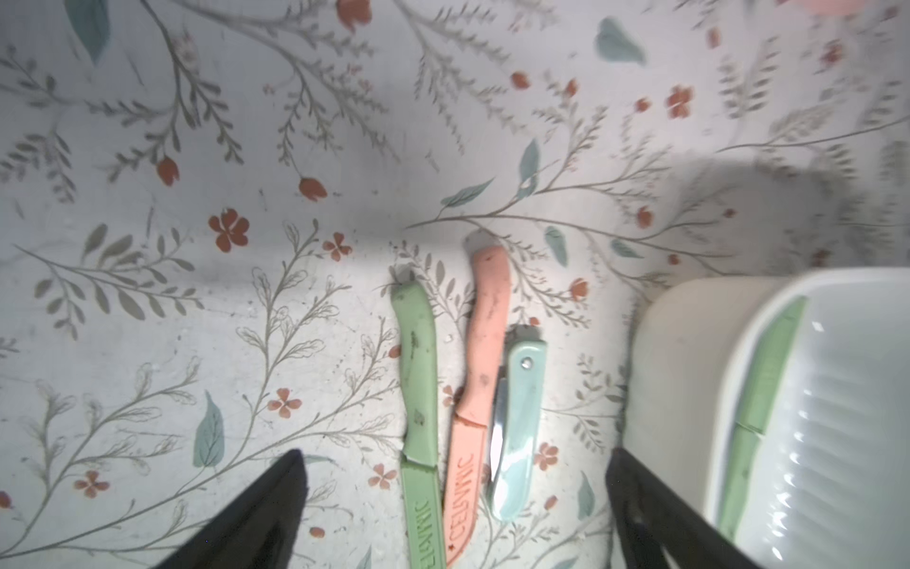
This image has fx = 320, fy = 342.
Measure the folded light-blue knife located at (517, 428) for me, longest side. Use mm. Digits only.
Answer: 102
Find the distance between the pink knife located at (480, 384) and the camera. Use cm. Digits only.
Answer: 16.2
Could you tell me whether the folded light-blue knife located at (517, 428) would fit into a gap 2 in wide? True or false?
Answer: true
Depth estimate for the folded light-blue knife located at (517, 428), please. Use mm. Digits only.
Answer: 169
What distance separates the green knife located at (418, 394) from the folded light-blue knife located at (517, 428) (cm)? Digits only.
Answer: 5.8
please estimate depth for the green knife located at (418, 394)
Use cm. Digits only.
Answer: 15.4
